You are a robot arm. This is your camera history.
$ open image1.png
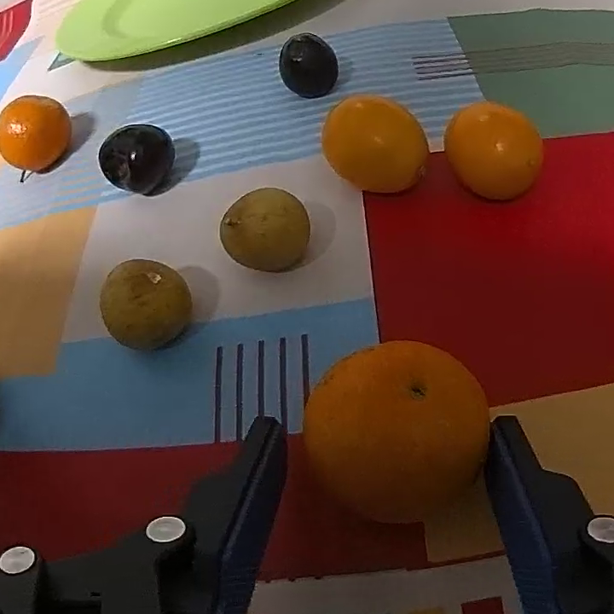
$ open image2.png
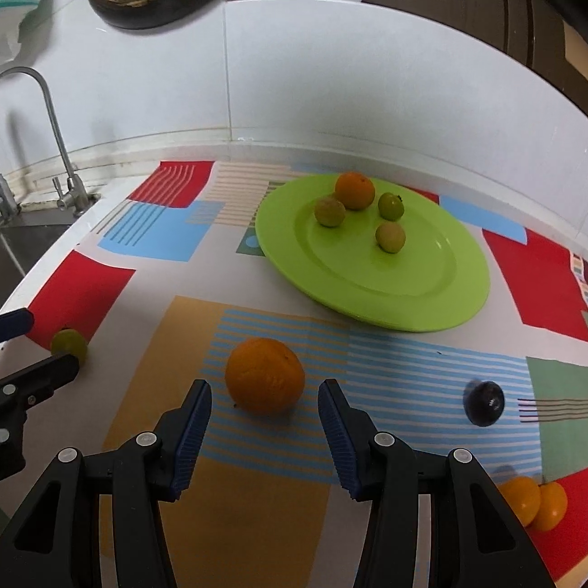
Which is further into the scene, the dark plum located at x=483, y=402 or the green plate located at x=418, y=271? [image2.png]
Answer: the green plate
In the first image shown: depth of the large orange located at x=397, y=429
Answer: 99 millimetres
